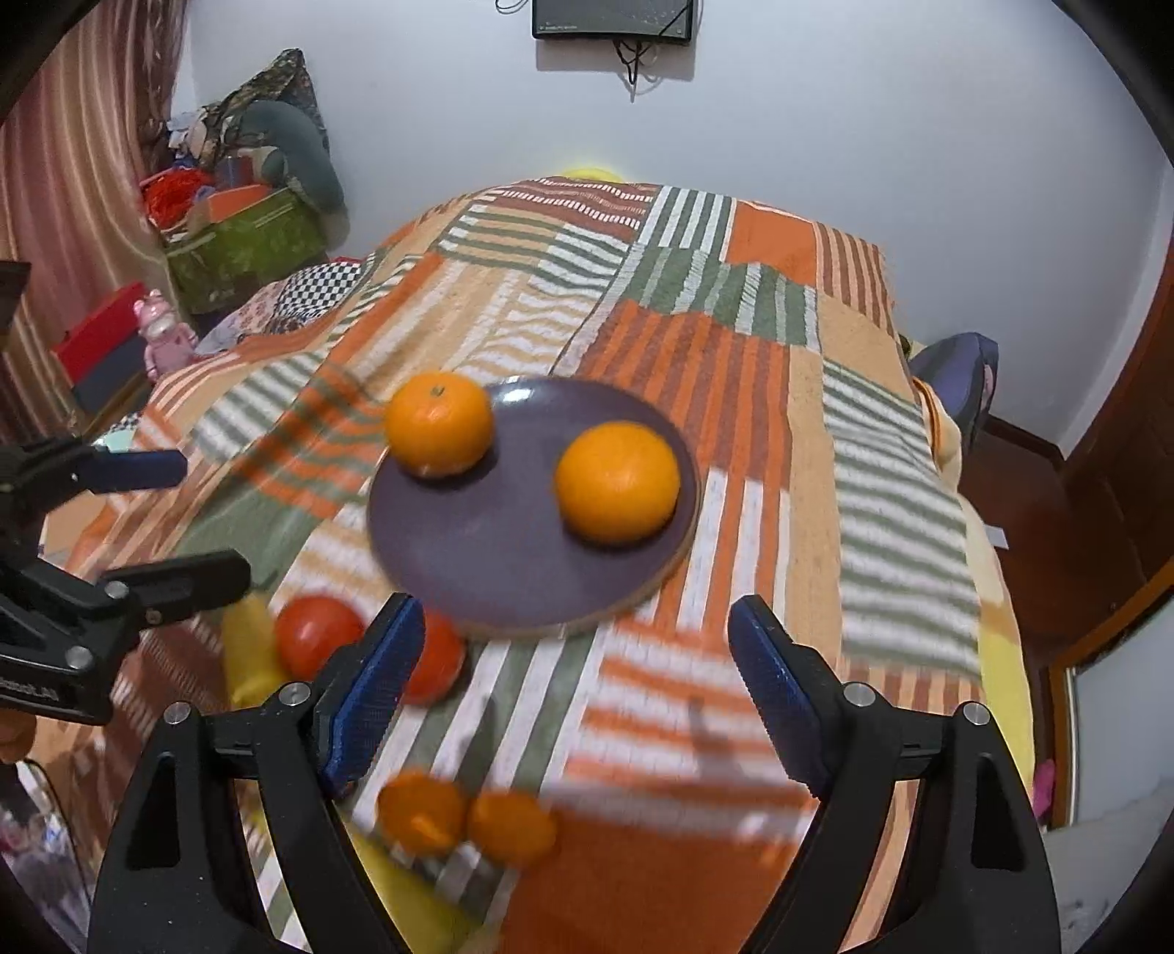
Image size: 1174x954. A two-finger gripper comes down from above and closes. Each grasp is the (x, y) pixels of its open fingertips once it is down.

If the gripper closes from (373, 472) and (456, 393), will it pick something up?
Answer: Yes

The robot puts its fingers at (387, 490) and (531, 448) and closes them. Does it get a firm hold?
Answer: No

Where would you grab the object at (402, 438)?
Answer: [[373, 454], [508, 416]]

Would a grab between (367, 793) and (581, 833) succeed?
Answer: Yes

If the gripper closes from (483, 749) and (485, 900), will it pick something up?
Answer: Yes

